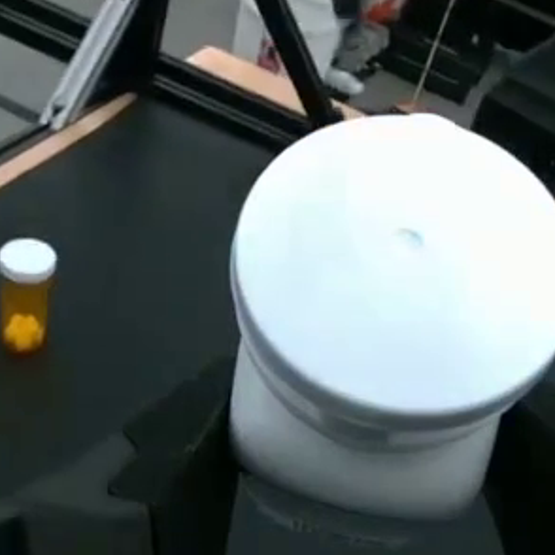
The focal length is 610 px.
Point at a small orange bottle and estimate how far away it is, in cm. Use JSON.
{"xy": [27, 255], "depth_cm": 30.3}
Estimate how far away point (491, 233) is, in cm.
7.2
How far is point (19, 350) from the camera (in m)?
0.329
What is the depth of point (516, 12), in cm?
389.3
